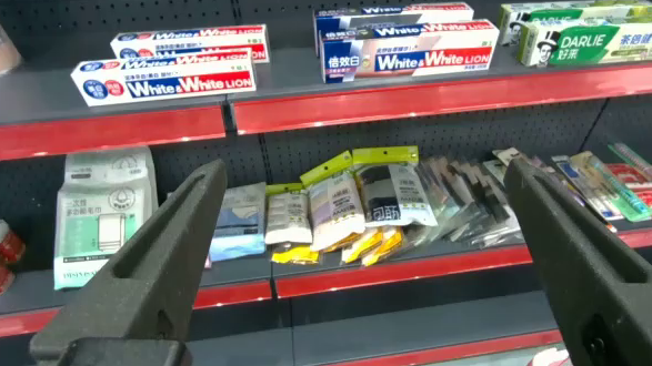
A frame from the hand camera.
what is the distance from camera to the surface at column 379, row 205 minus the distance to the surface at column 591, row 23
I need it in m.
From the camera, the surface at column 379, row 205 is more distant than the surface at column 591, row 23 by 0.281 m.
I'm trying to figure out how much farther back the surface at column 101, row 20 is than the surface at column 140, row 317. Any idea? I need it in m.
The front-to-back separation from the surface at column 140, row 317 back to the surface at column 101, row 20 is 0.594 m.
distance from camera to the surface at column 221, row 345? I need it in m.
The surface at column 221, row 345 appears at a camera distance of 1.066 m.
Tell me if the surface at column 588, row 174 is nearer to the camera than 0.7 m. True or false?
false
So how far away from us is the surface at column 589, row 79 in this picture? I need it in m.
Looking through the camera, the surface at column 589, row 79 is about 0.499 m away.
